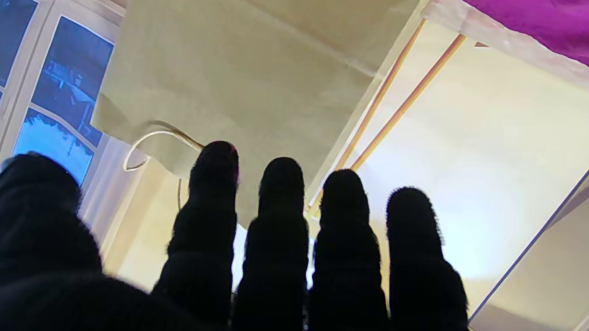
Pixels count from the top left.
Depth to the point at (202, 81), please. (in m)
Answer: Somewhere near 0.275 m.
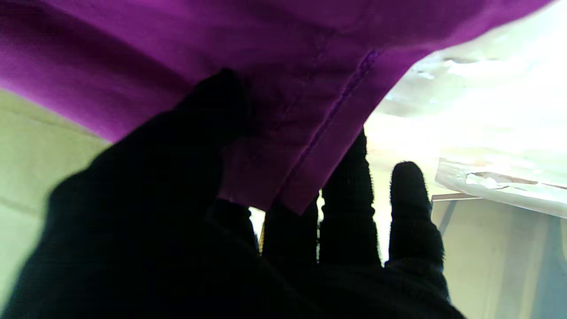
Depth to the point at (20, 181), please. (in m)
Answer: Somewhere near 0.149 m.
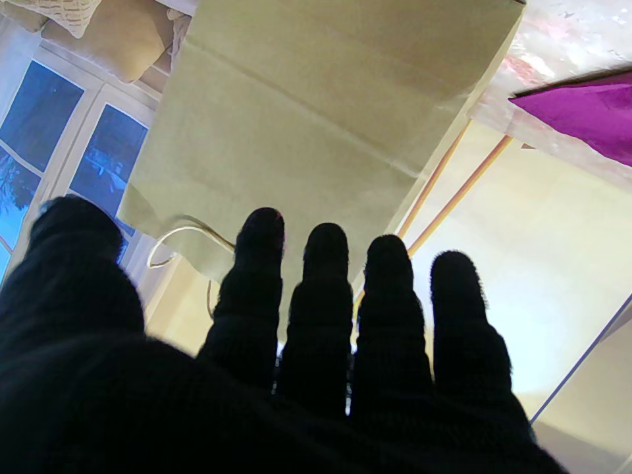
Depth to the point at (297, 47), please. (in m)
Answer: Somewhere near 0.242 m.
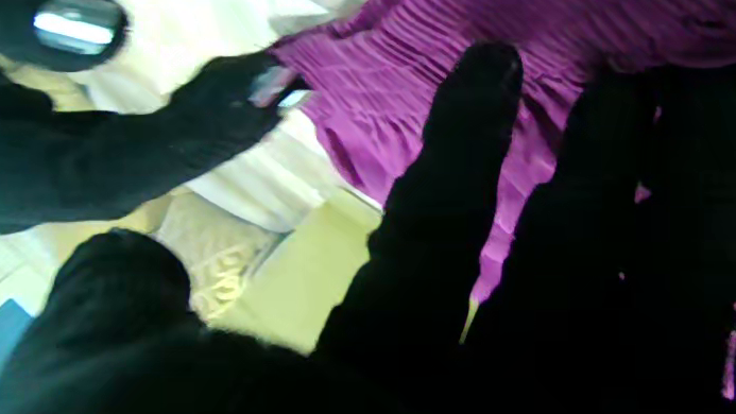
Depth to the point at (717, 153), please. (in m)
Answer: Somewhere near 0.106 m.
